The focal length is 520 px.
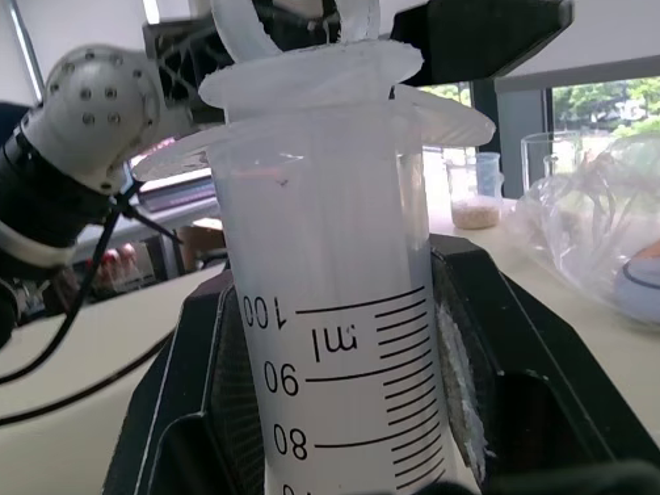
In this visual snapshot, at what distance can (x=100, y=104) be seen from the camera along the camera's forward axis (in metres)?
0.226

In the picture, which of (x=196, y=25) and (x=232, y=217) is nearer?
(x=232, y=217)

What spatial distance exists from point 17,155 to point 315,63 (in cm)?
21.5

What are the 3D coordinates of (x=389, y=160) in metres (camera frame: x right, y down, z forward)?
(0.009, -0.013, 0.077)

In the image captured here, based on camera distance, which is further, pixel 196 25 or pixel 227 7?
pixel 196 25

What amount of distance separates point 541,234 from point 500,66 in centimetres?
43.5

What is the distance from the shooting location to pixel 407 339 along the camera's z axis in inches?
3.13

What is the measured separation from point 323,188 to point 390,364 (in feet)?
0.092

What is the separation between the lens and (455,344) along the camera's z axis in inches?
3.01

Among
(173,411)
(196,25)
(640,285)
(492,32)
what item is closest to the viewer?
(173,411)

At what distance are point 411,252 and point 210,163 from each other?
34mm

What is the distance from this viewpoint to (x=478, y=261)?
81 mm

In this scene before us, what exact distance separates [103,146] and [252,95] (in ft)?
0.618

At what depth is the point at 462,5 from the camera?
0.471ft

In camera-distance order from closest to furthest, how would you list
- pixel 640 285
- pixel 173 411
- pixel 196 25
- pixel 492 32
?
pixel 173 411, pixel 492 32, pixel 196 25, pixel 640 285

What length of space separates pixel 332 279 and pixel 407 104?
2.8 cm

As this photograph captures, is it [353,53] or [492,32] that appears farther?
[492,32]

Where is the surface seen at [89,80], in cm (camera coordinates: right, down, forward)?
(-10.6, -7.4, 22.2)

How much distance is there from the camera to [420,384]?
0.268 feet

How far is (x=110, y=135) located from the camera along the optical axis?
23.6cm

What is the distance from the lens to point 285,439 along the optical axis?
0.081m

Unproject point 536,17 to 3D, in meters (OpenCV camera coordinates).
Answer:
(0.050, -0.057, 0.131)

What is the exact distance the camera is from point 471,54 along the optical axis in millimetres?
144
